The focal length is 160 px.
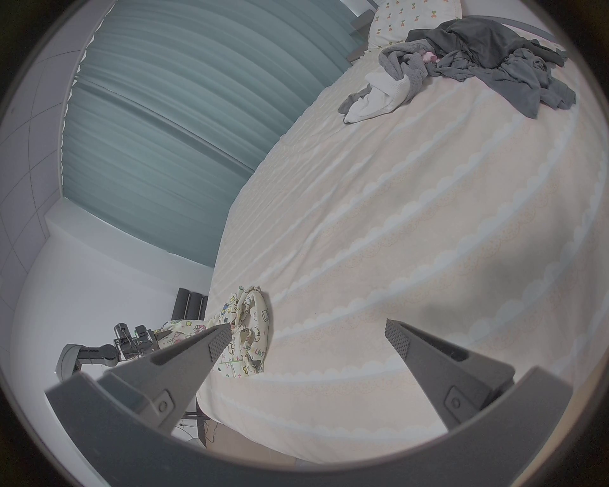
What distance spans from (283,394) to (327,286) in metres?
0.194

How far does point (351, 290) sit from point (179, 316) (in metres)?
2.273

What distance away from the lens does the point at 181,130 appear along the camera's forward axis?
1.033 m

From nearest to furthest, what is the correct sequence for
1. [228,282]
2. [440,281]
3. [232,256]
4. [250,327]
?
1. [440,281]
2. [250,327]
3. [228,282]
4. [232,256]

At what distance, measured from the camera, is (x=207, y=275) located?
7.298 ft

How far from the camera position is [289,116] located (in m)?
1.156

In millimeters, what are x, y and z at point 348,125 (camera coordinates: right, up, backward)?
(124, 327, -384)

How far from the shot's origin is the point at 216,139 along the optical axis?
1.179 m

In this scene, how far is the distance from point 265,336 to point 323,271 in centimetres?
17.4

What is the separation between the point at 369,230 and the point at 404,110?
282 mm

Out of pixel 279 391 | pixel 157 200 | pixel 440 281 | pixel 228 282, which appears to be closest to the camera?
pixel 440 281

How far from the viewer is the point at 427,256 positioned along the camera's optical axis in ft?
0.500

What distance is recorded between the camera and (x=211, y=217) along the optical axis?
175.9 centimetres

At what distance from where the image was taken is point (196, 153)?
1.222 metres

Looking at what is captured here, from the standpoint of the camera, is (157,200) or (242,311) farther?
(157,200)

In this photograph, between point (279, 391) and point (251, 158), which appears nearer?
point (279, 391)

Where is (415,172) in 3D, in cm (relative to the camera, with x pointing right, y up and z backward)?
(15.9, 10.1, -19.4)

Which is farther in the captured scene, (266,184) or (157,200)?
(157,200)

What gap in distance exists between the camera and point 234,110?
3.417ft

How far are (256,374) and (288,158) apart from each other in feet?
2.459

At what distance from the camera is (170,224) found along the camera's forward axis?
165.8 centimetres

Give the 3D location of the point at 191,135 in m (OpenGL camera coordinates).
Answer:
(-0.982, 0.945, -1.093)

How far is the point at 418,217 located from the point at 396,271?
72 mm
